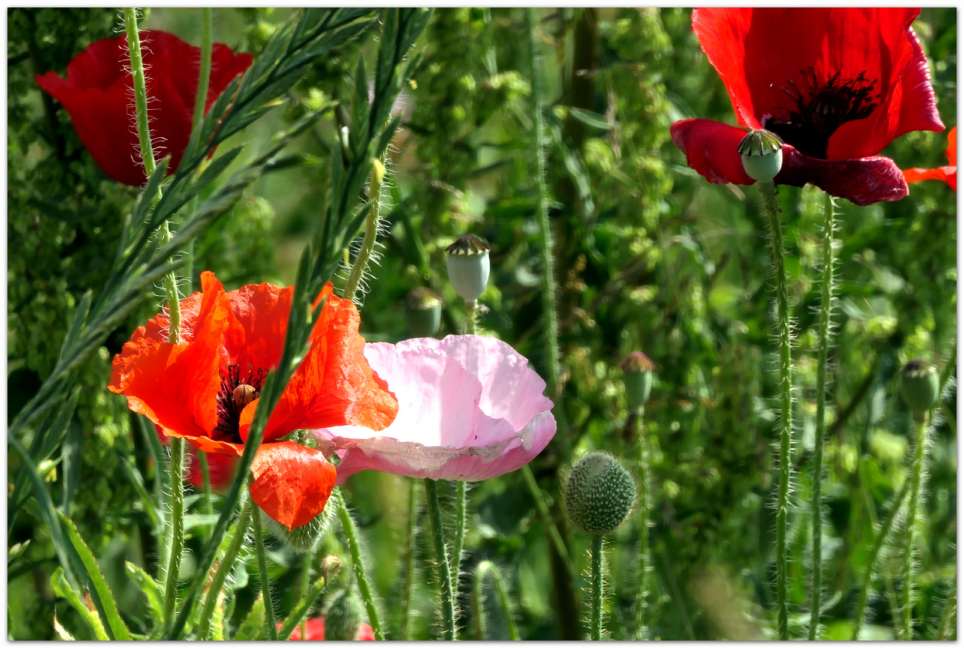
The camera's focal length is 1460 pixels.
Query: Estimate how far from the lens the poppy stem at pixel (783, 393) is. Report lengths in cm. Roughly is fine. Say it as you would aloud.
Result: Forty centimetres.
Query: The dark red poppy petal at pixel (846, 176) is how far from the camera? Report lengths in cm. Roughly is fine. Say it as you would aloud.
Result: Forty centimetres.
